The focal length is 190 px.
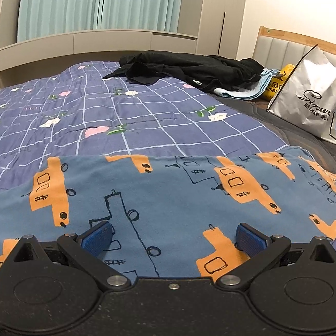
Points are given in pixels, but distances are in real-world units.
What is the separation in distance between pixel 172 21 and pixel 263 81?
162.2cm

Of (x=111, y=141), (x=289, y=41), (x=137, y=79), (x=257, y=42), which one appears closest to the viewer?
(x=111, y=141)

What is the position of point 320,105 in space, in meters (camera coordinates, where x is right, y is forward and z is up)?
(0.519, 0.489, 0.226)

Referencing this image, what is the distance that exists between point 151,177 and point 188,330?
0.152m

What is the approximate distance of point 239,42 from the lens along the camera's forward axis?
173.2cm

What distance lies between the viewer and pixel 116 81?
0.631 meters

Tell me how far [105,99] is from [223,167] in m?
0.343

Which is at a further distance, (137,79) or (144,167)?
(137,79)

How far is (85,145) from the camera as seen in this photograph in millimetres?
253

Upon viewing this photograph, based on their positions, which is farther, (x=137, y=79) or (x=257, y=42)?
(x=257, y=42)

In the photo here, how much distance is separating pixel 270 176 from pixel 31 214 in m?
0.265

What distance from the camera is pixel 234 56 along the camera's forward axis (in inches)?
72.43

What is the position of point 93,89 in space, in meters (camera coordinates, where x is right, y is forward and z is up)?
(-0.219, 0.504, 0.229)

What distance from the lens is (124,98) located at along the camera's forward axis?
1.538ft

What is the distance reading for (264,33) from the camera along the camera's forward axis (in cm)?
123.8

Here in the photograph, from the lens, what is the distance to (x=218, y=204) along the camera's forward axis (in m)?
0.178

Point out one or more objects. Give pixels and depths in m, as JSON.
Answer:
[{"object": "blue checked flowered quilt", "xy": [125, 108], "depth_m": 0.391}]

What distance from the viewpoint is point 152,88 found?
0.571 metres
